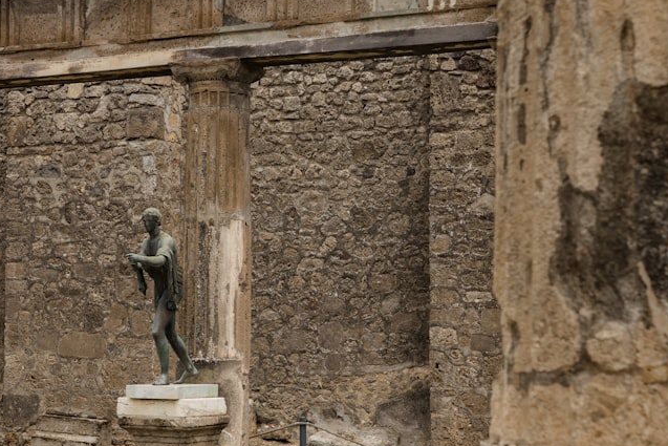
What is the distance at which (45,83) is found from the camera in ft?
28.8

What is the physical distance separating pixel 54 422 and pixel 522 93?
900cm

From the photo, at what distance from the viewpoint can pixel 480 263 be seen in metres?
10.3

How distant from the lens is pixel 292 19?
8079 millimetres

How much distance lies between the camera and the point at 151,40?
8.43m

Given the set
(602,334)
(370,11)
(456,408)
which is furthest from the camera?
(456,408)

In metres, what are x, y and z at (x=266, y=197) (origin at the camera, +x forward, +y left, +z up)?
(11.33, 0.64, 0.24)

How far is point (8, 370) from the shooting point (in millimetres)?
11909

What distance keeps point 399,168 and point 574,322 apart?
7501 millimetres

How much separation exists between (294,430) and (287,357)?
0.68m

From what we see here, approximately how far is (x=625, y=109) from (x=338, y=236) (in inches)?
301

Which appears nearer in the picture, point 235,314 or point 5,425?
point 235,314

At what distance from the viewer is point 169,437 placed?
24.2 ft

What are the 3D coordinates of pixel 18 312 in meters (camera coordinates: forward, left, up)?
(11.91, 3.20, -0.90)

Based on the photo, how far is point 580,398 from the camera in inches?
133

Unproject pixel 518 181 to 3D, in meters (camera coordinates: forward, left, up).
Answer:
(3.62, -0.56, 0.13)

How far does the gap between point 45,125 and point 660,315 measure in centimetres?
946

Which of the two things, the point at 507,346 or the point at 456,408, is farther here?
the point at 456,408

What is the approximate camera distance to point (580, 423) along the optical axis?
336 cm

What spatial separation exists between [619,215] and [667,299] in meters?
0.27

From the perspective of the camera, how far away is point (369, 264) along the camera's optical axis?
35.7 feet

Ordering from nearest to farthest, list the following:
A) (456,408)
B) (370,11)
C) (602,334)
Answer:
(602,334), (370,11), (456,408)

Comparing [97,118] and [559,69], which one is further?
[97,118]
